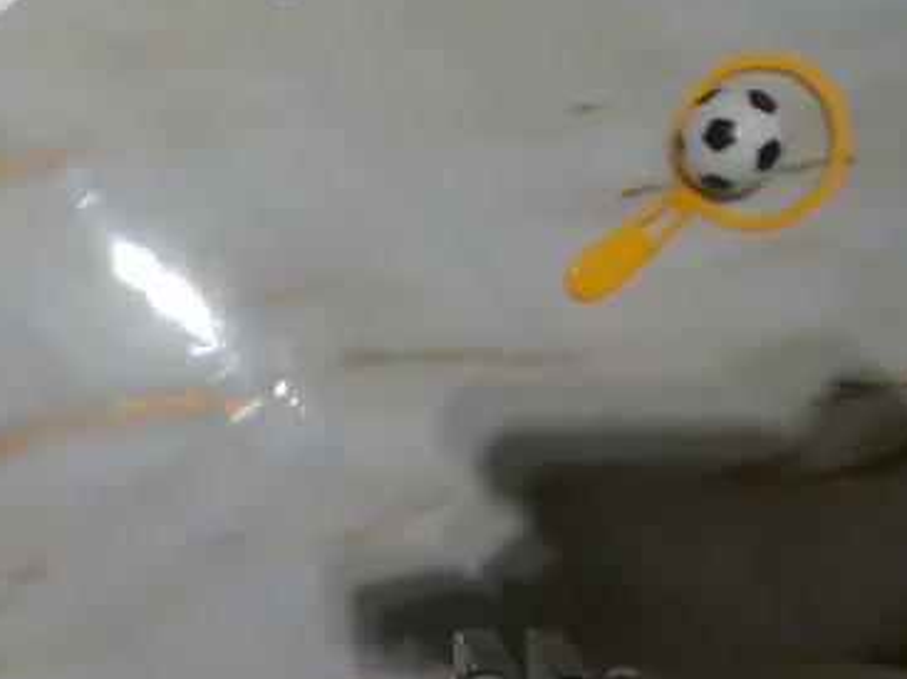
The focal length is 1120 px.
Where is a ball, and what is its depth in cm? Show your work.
Location: (732, 132)
Endpoints: (728, 87), (728, 197)
Size in the image = 197 - 87 = 110 px
Real size ≈ 3.5 cm
Depth = focal length · real size / size in the image = 1120 · 3.5 / 110 = 35.6 cm
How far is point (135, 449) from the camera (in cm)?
39.2
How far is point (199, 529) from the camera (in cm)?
39.3
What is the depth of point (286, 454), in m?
0.39
